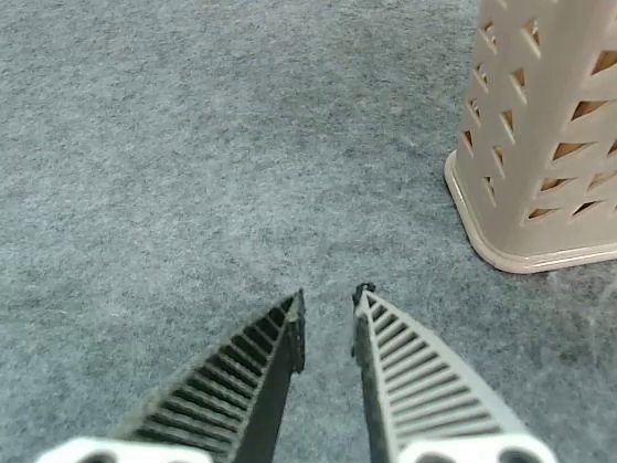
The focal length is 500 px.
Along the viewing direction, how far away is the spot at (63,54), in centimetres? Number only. 32.4
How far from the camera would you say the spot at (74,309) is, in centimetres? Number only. 20.7
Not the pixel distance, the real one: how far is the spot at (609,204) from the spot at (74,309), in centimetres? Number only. 20.7
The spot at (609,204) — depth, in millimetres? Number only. 172
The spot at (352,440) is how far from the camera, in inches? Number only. 6.5
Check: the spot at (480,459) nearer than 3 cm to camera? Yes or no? No.
